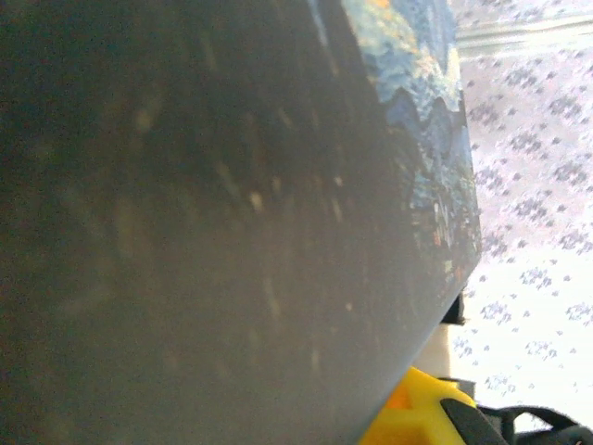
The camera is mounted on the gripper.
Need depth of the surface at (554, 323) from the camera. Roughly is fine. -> Approximately 0.59 m.
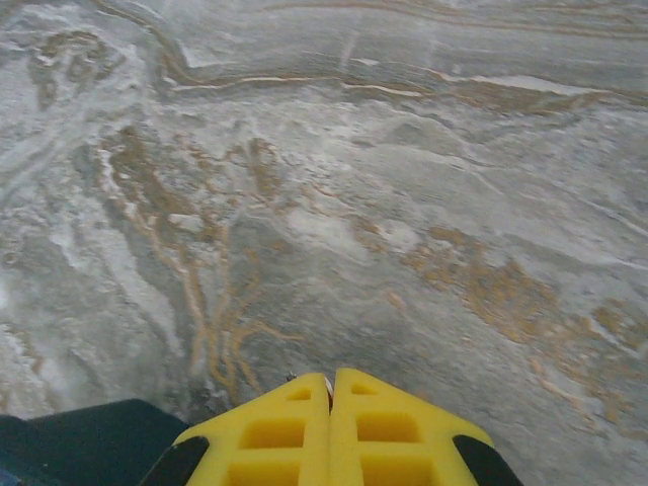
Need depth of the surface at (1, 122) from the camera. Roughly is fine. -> Approximately 0.20 m.
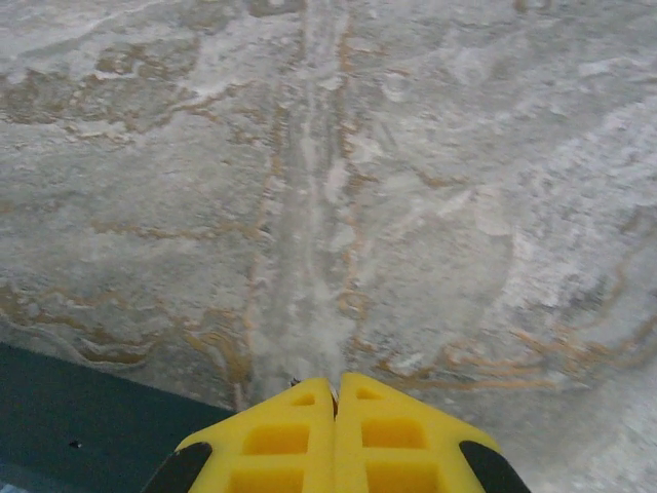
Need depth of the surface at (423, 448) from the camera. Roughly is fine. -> Approximately 0.06 m.
